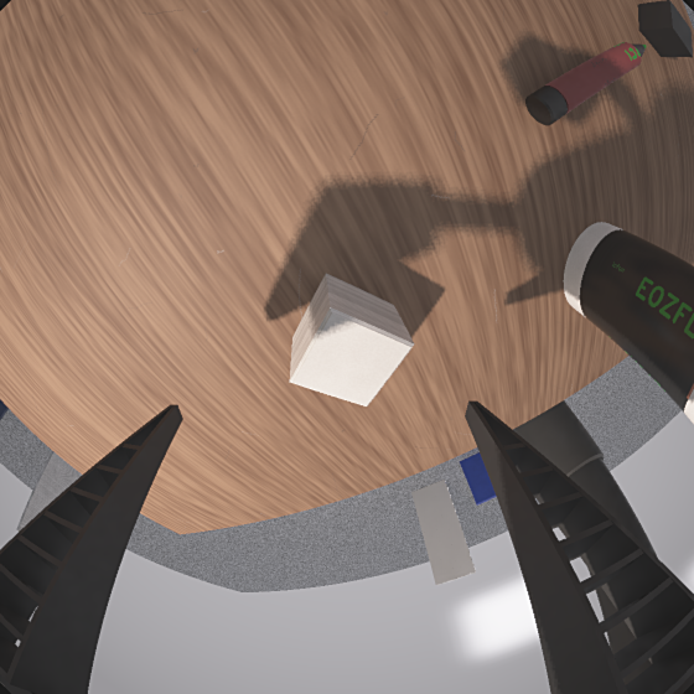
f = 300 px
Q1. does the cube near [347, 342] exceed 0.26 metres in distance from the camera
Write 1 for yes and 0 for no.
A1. 0

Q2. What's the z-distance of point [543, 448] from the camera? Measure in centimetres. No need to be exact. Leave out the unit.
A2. 32

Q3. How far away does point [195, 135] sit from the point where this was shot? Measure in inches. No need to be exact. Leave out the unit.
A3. 3

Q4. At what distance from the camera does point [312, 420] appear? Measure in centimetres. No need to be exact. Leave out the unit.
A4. 18

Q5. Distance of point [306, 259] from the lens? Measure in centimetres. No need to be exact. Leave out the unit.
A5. 12

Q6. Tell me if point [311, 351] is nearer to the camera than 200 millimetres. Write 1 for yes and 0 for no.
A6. 1

